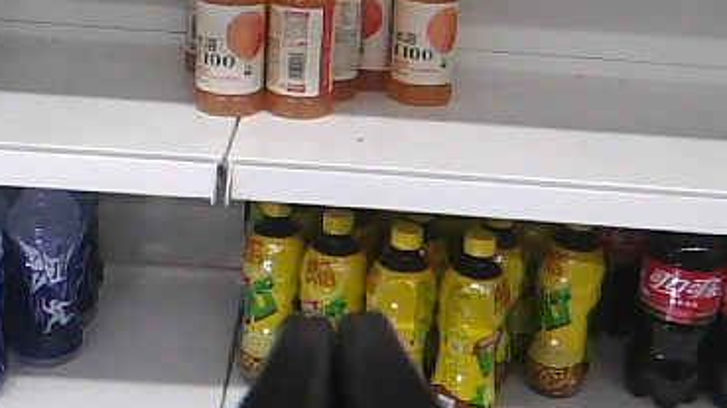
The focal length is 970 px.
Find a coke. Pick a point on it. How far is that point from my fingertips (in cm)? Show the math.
Where the fingertips would meet: pixel (331, 385), depth ~ 12.0 cm
Coke: pixel (682, 267), depth ~ 96.2 cm
Forward = object depth - fingertip depth = 96.2 - 12.0 = 84.2 cm
Right of the fingertips ~ 34.6 cm
Down from the fingertips ~ 9.3 cm
Straight-line distance = sqrt(forward**2 + right**2 + down**2) = sqrt(84.2**2 + 34.6**2 + 9.3**2) = 91.5 cm
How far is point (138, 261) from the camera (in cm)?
121.8
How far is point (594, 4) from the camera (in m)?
1.086
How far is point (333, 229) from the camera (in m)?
0.925
